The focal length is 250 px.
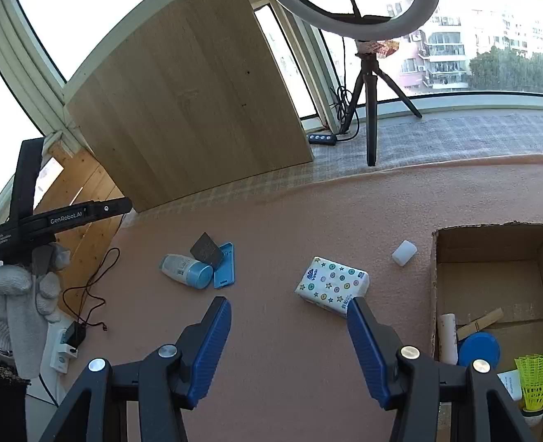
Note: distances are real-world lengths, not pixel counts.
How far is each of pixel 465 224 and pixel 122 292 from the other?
65.8 centimetres

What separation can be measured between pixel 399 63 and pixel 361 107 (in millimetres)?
140

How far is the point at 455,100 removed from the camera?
0.406 metres

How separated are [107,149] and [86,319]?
0.437 metres

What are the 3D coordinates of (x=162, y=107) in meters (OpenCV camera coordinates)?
(-0.226, -0.236, 0.454)

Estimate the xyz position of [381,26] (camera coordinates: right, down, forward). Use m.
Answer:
(0.144, -0.273, 0.250)

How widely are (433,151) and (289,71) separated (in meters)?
0.329

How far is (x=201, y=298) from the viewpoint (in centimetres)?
38.3

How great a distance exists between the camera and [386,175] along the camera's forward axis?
0.374m

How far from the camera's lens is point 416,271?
0.860 ft

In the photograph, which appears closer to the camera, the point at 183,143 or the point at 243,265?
the point at 243,265

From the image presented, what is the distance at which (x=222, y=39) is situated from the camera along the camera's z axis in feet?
1.136

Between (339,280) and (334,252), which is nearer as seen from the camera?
(339,280)

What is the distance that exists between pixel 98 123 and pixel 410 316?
73.9cm

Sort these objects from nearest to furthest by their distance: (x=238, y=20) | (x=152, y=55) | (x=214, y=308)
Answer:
(x=214, y=308), (x=238, y=20), (x=152, y=55)

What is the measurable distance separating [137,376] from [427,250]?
0.315 metres

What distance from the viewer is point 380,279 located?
27.8 centimetres

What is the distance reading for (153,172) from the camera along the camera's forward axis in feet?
1.906

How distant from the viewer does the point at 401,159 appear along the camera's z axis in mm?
385

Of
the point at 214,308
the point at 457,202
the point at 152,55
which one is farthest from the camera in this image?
the point at 152,55

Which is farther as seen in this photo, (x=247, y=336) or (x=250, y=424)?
(x=247, y=336)

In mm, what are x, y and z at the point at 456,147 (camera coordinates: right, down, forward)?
(324, -137, 349)

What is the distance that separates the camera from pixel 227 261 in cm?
40.2
